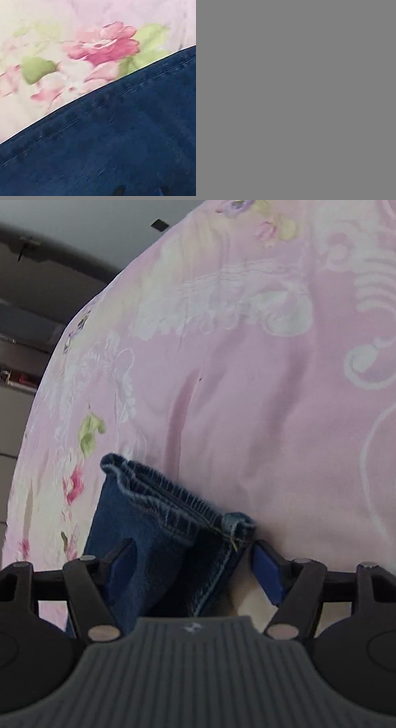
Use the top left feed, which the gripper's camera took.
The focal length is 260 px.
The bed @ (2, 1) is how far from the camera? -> Close to 32.6 centimeters.
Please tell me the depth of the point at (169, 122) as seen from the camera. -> About 21.3 centimeters.
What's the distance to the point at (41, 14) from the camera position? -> Depth: 30.5 centimeters.
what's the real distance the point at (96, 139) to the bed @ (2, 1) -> They're about 24.2 centimeters apart.
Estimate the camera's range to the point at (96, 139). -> 21.3 centimeters.
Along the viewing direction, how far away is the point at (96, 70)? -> 25.7 centimeters or so.
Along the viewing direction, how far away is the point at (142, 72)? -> Close to 24.2 centimeters.
